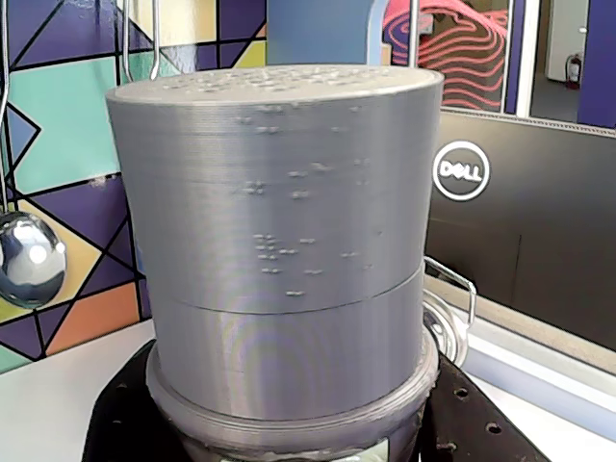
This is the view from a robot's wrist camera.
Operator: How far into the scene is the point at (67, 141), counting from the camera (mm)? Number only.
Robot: 253
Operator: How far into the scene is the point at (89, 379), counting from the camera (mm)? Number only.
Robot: 259
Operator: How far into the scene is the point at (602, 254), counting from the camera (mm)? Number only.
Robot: 548
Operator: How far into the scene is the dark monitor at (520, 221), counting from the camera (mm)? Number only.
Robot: 575
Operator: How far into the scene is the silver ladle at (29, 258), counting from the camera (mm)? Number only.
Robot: 227
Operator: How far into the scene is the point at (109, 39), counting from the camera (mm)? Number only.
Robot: 252
